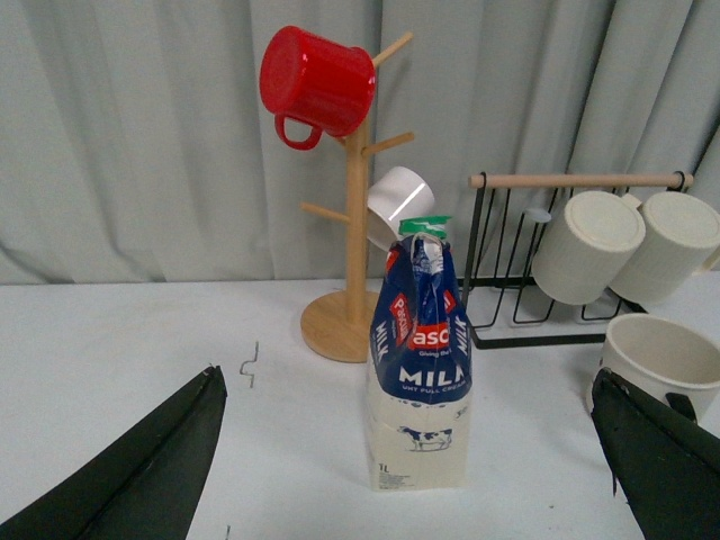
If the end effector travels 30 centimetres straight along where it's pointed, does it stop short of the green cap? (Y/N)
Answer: N.
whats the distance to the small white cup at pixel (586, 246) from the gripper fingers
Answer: 36.7 centimetres.
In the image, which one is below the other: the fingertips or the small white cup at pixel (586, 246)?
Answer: The fingertips.
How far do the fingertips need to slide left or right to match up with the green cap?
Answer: Right 3.4 centimetres.
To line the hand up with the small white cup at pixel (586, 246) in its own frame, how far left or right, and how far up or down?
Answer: Right 19.7 centimetres; down 11.1 centimetres.
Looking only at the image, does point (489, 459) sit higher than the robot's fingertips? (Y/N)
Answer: N.
